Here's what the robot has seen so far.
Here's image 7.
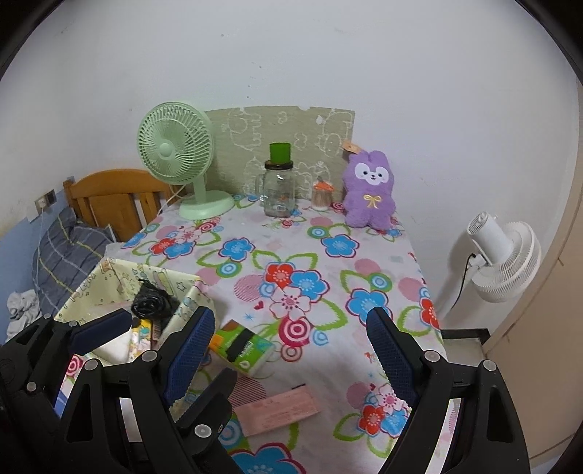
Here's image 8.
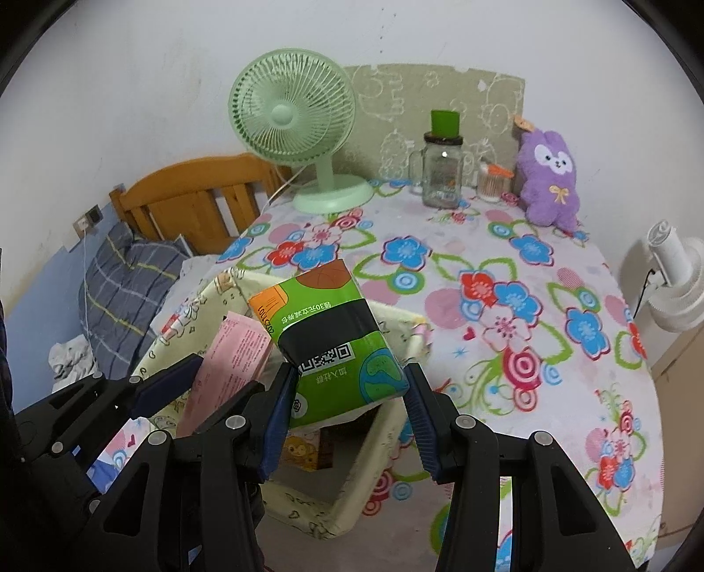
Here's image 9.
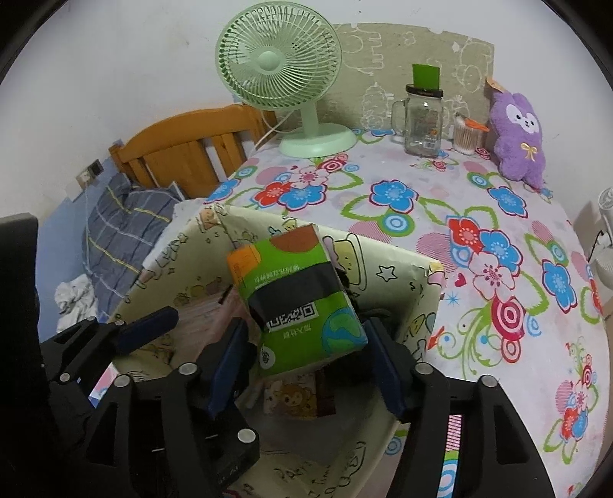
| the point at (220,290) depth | 23.0 cm. |
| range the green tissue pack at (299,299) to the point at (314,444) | 12.7 cm. |
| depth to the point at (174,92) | 55.1 cm. |
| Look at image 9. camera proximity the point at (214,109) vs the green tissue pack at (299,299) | The green tissue pack at (299,299). |
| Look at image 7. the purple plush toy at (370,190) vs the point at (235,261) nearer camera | The point at (235,261). |
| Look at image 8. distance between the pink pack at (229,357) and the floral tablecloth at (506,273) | 35.9 cm. |
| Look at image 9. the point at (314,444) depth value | 14.3 cm. |
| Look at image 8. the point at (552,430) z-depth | 18.5 cm. |
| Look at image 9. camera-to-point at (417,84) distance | 29.6 cm. |
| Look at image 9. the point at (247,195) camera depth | 38.8 cm. |
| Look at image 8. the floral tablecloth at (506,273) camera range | 33.9 cm. |
